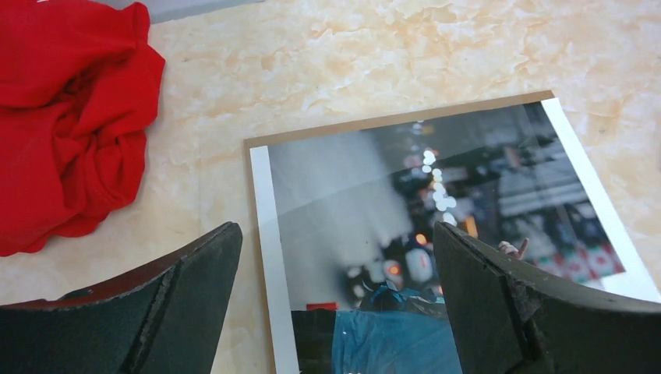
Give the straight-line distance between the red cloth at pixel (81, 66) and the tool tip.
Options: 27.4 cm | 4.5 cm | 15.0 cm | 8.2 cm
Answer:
27.4 cm
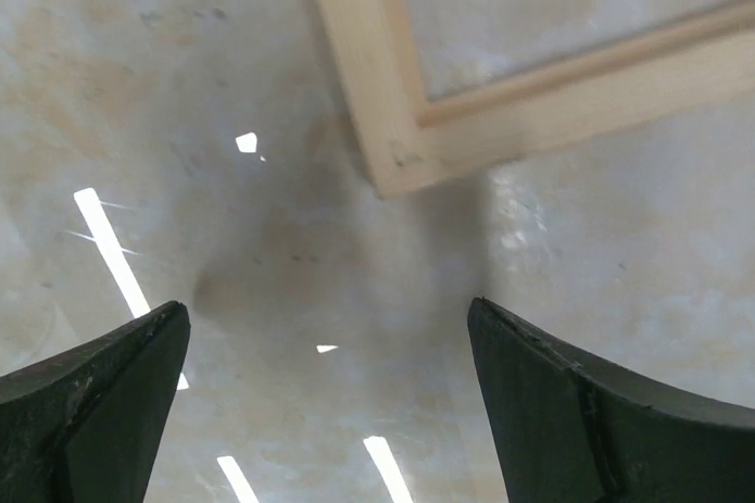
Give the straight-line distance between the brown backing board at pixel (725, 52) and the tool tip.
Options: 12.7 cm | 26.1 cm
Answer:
12.7 cm
